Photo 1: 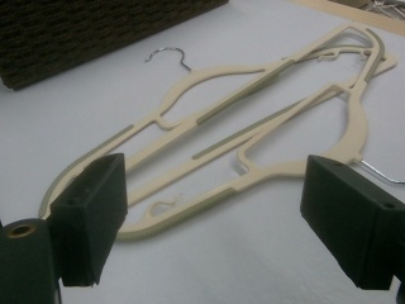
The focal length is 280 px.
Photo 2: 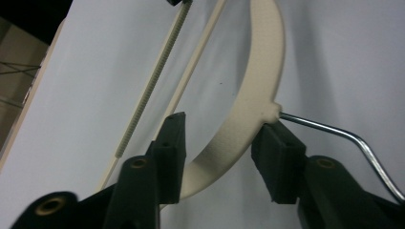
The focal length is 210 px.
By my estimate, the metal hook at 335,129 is 11.5 cm from the camera.
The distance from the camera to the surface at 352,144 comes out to 11.1 cm.
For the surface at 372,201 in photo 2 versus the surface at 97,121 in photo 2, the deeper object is the surface at 97,121 in photo 2.
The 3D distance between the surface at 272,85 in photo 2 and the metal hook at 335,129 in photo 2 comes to 5.8 cm.
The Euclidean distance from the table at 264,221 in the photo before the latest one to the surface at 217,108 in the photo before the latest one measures 12.9 cm.
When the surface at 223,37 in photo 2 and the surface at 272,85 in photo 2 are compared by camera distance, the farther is the surface at 223,37 in photo 2.
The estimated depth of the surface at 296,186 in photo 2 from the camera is 7.3 cm.
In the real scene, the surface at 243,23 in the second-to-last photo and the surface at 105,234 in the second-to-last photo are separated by 42.0 cm, point to point.
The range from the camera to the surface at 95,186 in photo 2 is 20.0 cm.
